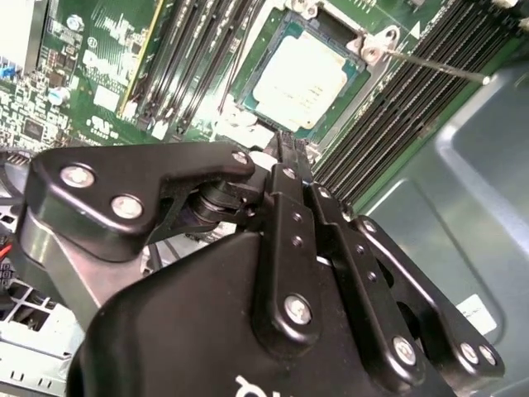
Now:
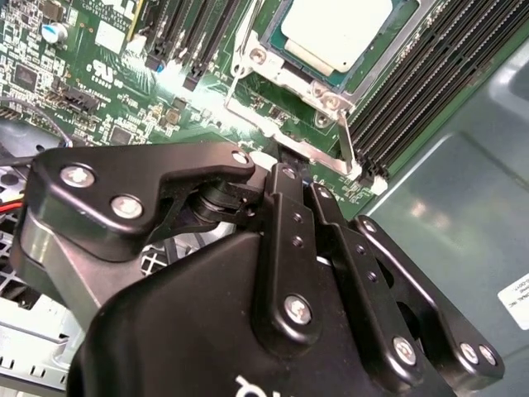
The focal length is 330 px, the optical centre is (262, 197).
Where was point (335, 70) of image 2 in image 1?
[301, 127]
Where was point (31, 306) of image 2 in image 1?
[39, 327]
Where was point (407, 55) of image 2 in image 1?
[364, 114]
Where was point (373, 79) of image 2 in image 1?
[335, 132]
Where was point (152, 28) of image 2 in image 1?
[142, 93]
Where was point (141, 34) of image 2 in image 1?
[133, 101]
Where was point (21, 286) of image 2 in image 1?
[29, 308]
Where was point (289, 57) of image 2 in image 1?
[261, 116]
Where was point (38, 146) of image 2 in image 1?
hidden
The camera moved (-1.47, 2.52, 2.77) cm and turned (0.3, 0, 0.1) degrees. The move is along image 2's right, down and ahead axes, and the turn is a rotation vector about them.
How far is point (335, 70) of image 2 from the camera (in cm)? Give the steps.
Match in image 1: (301, 127)
Lens distortion: small
Corrected for the turn = (301, 127) rotated by (-0.3, 0, -0.1) degrees = (301, 129)
Shift in y = 129 - 70 = 59 px
Pixels from centre = 129 - 197 = -68 px
Depth = (focal length × move down - pixels from centre × move ahead) / shift = (330 × 2.52 - (-68) × 2.77) / 59 = (831.6 - (-188.36)) / 59 = 1019.96 / 59 = 17.3 cm
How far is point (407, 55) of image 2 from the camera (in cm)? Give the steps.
Match in image 1: (364, 114)
Lens distortion: small
Corrected for the turn = (364, 114) rotated by (-0.3, 0, -0.1) degrees = (364, 116)
Shift in y = 116 - 55 = 61 px
Pixels from centre = 116 - 197 = -81 px
Depth = (focal length × move down - pixels from centre × move ahead) / shift = (330 × 2.52 - (-81) × 2.77) / 61 = (831.6 - (-224.37)) / 61 = 1055.97 / 61 = 17.3 cm
